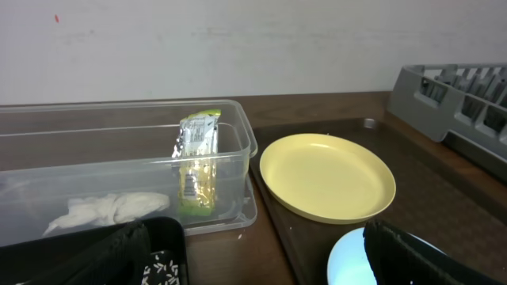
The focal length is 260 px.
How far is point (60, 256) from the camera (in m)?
0.235
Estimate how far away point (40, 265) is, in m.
0.233
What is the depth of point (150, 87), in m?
0.565
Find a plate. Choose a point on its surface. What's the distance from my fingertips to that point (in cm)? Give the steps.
Where the fingertips would meet: pixel (252, 234), depth ~ 9.5 cm
Plate: pixel (329, 180), depth ~ 36.5 cm
Forward = object depth - fingertip depth = 36.5 - 9.5 = 27.0 cm
Right of the fingertips ~ 10.7 cm
Down from the fingertips ~ 2.0 cm
Straight-line distance = sqrt(forward**2 + right**2 + down**2) = sqrt(27.0**2 + 10.7**2 + 2.0**2) = 29.1 cm
